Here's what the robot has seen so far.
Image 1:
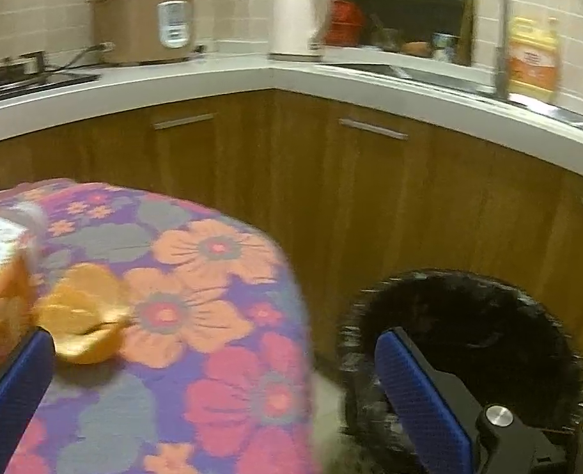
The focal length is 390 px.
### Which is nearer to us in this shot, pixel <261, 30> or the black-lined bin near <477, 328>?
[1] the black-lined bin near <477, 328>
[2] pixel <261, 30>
[1]

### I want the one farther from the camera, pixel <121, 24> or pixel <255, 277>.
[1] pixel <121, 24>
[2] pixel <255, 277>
[1]

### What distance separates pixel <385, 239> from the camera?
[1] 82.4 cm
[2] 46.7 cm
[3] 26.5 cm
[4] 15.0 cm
[1]

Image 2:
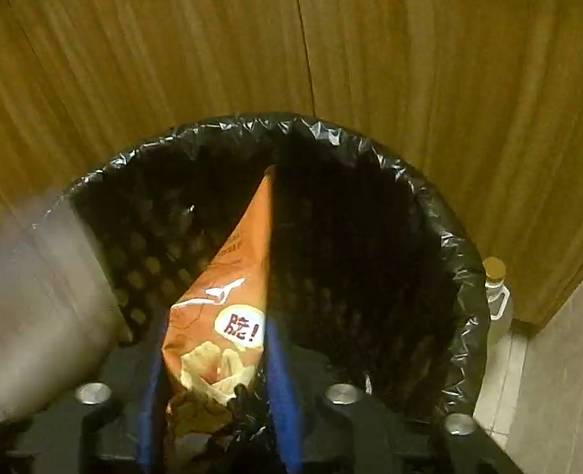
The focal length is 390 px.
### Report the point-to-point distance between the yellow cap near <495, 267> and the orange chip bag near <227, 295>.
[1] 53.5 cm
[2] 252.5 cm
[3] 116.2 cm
[1]

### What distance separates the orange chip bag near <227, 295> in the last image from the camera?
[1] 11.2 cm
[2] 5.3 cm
[1]

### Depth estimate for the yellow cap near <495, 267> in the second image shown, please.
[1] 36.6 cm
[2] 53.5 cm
[2]

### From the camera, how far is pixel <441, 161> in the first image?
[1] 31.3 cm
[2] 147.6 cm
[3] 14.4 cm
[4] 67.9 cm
[4]

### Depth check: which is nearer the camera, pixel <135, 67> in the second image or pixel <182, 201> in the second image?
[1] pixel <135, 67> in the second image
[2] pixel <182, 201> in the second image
[2]

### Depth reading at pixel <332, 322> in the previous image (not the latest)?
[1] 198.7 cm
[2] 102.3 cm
[2]

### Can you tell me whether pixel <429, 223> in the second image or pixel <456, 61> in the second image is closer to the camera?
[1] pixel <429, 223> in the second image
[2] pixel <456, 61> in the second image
[1]

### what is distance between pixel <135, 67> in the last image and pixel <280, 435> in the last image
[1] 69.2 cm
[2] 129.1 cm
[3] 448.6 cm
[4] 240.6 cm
[1]

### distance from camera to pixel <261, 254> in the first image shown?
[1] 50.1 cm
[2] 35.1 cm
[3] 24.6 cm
[2]

